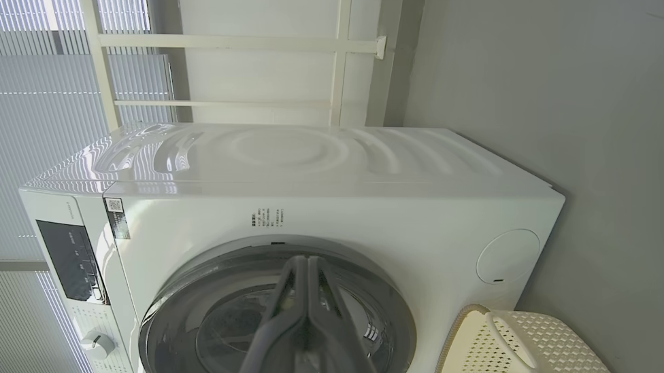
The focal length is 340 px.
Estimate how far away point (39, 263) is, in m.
1.484
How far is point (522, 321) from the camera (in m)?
0.467
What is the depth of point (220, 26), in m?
1.070
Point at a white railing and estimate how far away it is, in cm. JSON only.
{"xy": [338, 45], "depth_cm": 104.0}
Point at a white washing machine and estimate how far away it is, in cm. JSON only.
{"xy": [175, 213], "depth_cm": 45.0}
